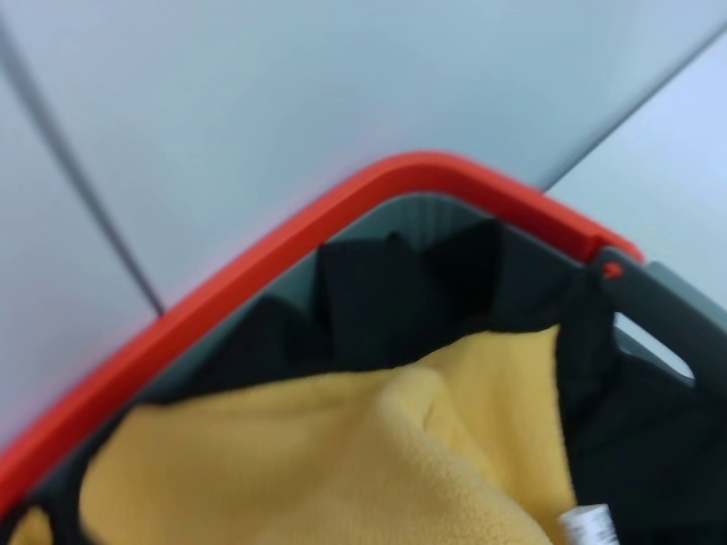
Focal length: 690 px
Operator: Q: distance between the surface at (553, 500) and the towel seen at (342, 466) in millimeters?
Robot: roughly 80 mm
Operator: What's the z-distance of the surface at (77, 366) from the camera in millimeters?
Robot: roughly 297 mm
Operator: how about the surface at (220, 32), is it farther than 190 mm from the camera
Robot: yep
